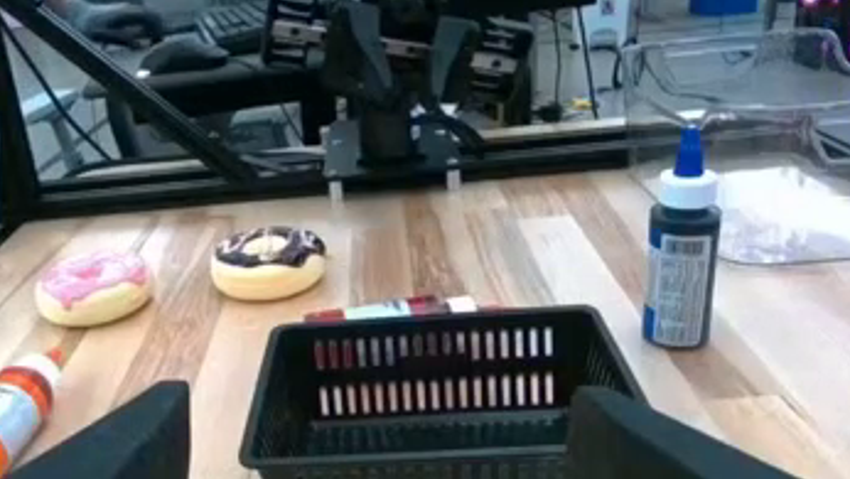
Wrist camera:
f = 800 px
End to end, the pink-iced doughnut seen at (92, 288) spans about seventy-nine millimetres.
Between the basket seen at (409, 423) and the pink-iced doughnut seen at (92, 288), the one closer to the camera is the basket.
